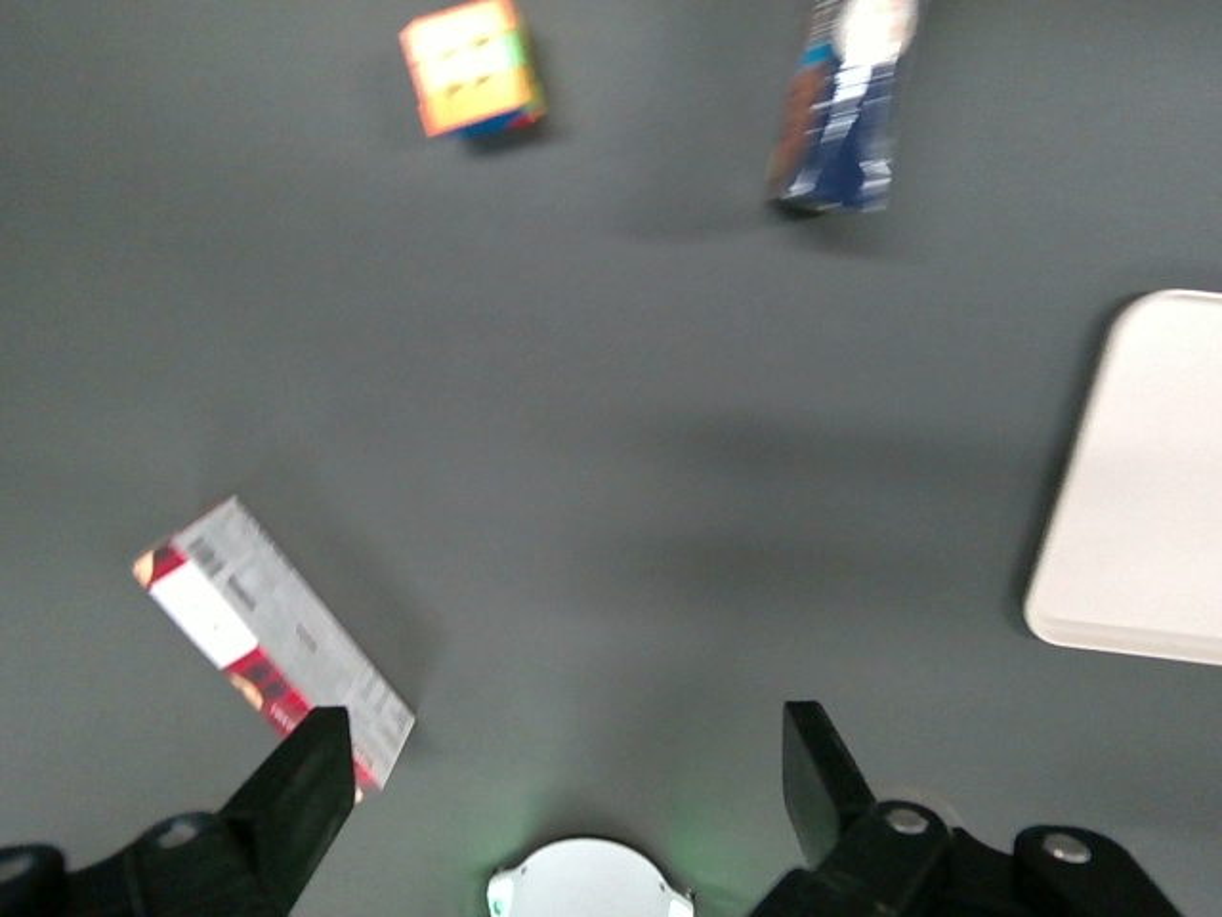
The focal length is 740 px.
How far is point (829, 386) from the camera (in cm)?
50.8
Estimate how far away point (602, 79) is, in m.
0.451
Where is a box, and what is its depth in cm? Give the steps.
Pixel: (218, 577)
Edge pixels: (180, 531), (389, 774)
Size in pixels = sqrt((389 - 180)^2 + (774 - 531)^2) = 321 px
Real size ≈ 24.0 cm
Depth = focal length * real size / size in pixels = 740 * 24.0 / 321 = 55.3 cm
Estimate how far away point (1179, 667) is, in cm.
56.6
